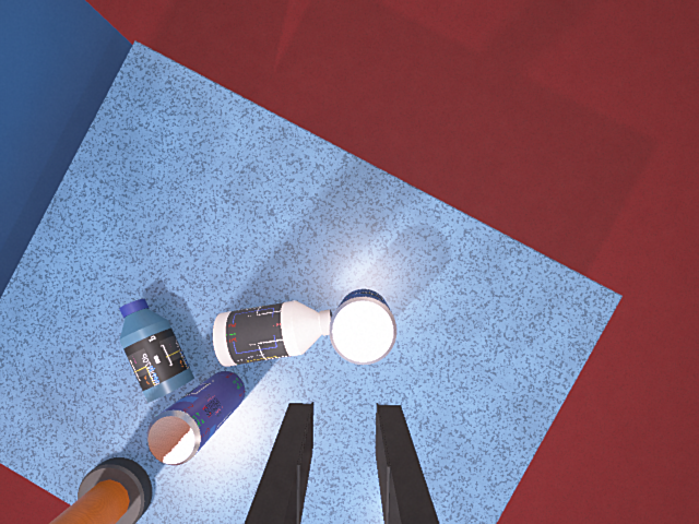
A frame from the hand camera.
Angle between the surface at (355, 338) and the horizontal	0 deg
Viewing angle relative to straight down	3 deg
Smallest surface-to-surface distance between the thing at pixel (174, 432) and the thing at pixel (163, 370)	13 mm
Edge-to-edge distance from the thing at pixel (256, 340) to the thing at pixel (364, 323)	5 mm
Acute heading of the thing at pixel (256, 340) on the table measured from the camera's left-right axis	10 deg
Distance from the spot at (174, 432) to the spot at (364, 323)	207 mm
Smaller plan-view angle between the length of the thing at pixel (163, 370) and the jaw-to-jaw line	63 deg
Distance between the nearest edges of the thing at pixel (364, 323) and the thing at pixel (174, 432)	148 mm
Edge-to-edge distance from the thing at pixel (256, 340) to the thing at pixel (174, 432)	19 mm
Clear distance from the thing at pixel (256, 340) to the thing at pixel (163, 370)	53 mm
